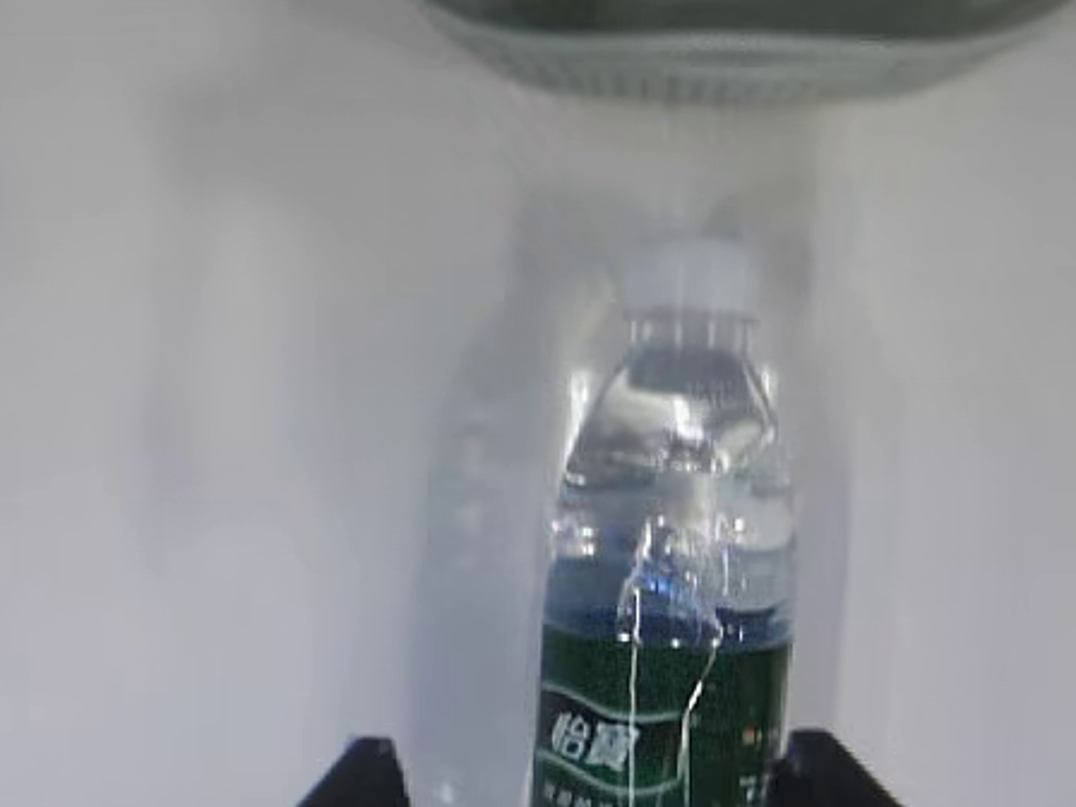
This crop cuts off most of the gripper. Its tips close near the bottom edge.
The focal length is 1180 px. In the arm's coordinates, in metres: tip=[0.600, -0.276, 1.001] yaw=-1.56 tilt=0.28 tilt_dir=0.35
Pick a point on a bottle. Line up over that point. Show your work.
Bottle: pixel (668, 596)
Where the gripper would land: (628, 531)
Gap right in the image: about 0.010 m
Gap up in the image: about -0.013 m
Image right, in the arm's axes = (cos(yaw), sin(yaw)) = (cos(-1.56), sin(-1.56)) = (0.011, -1.000)
Image up, in the arm's axes = (-sin(yaw), cos(yaw)) = (1.000, 0.011)
Move = gap right * image right + gap up * image up = 0.010 * (0.011, -1.000) + (-0.013) * (1.000, 0.011) = (-0.013, -0.010) m
Goal = tip + move = (0.600, -0.276) + (-0.013, -0.010) = (0.587, -0.286) m
Distance to move = sqrt((-0.013)^2 + (-0.010)^2) = 0.016 m
Lined up before moving (within 0.02 m)? 0.016 < 0.02, so yes
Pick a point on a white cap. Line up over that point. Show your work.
White cap: pixel (695, 272)
Where the gripper would land: (628, 531)
Gap right in the image: about 0.015 m
Gap up in the image: about 0.058 m
Image right, in the arm's axes = (cos(yaw), sin(yaw)) = (cos(-1.56), sin(-1.56)) = (0.011, -1.000)
Image up, in the arm's axes = (-sin(yaw), cos(yaw)) = (1.000, 0.011)
Move = gap right * image right + gap up * image up = 0.015 * (0.011, -1.000) + 0.058 * (1.000, 0.011) = (0.058, -0.014) m
Goal = tip + move = (0.600, -0.276) + (0.058, -0.014) = (0.658, -0.290) m
Distance to move = sqrt(0.058^2 + (-0.014)^2) = 0.060 m
Lined up before moving (within 0.02 m)? 0.060 >= 0.02, so no
